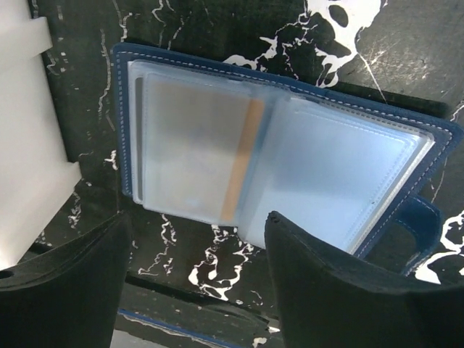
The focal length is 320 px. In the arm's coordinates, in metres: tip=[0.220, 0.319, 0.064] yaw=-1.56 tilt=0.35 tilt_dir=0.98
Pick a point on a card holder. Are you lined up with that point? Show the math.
Card holder: pixel (246, 144)
Where the gripper would land: (215, 174)
Gap right in the picture ≈ 0.015 m
Gap up in the picture ≈ 0.023 m
Picture right, in the arm's axes = (cos(yaw), sin(yaw)) = (cos(-1.56), sin(-1.56)) = (0.011, -1.000)
Picture up, in the arm's axes = (-sin(yaw), cos(yaw)) = (1.000, 0.011)
Move = gap right × picture right + gap up × picture up = 0.015 × (0.011, -1.000) + 0.023 × (1.000, 0.011) = (0.023, -0.015) m
Target = tip + move = (0.220, 0.319) + (0.023, -0.015) = (0.243, 0.304) m
Length of the move = √(0.023² + (-0.015)²) = 0.027 m
Lined up (within 0.02 m)? 0.027 ≥ 0.02, so no
